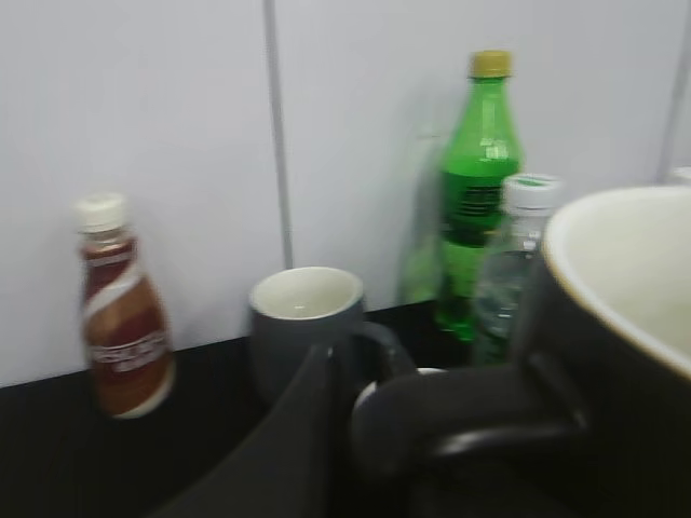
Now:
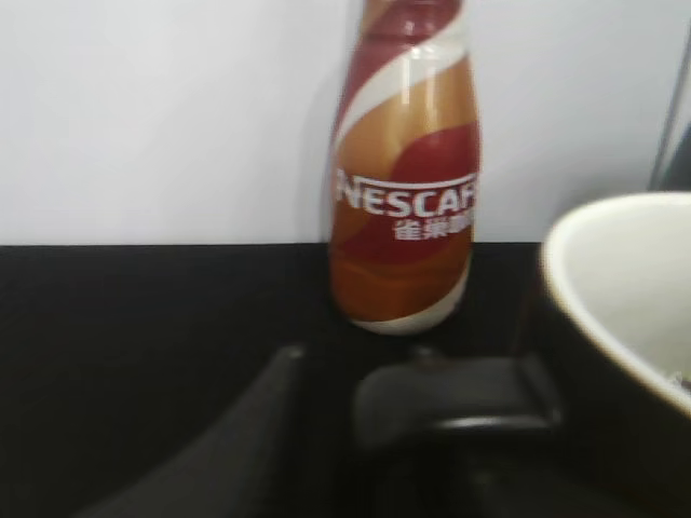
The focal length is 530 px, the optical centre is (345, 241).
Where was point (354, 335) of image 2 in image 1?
[113, 422]
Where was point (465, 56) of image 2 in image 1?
[141, 280]
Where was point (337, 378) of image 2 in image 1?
[99, 447]
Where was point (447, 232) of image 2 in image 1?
[149, 362]
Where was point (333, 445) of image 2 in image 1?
[92, 479]
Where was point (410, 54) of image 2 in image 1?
[109, 288]
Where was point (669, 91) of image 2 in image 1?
[281, 252]
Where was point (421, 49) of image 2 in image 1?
[114, 285]
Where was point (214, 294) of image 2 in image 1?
[33, 415]
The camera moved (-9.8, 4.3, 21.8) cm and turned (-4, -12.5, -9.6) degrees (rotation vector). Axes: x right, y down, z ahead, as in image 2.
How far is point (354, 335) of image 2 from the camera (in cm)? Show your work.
Match in image 1: (113, 422)
Lens distortion: small
Without the rotation = (113, 422) rotated by (4, 12.5, 9.6) degrees = (222, 342)
Shift in x = 222 − 354 = -132 px
Pixels from centre = 222 − 345 = -123 px
Depth = (focal length × move right − pixels from centre × move ahead) ÷ shift = (530 × (-9.8) − (-123) × 21.8) ÷ (-132) = (-5194 − (-2681.4)) ÷ (-132) = -2512.6 ÷ (-132) = 19.0 cm
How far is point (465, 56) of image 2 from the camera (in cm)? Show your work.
Match in image 1: (141, 280)
Lens distortion: small
Without the rotation = (141, 280) rotated by (4, 12.5, 9.6) degrees = (265, 219)
Shift in x = 265 − 465 = -200 px
Pixels from centre = 265 − 345 = -80 px
Depth = (focal length × move right − pixels from centre × move ahead) ÷ shift = (530 × (-9.8) − (-80) × 21.8) ÷ (-200) = (-5194 − (-1744)) ÷ (-200) = -3450 ÷ (-200) = 17.2 cm
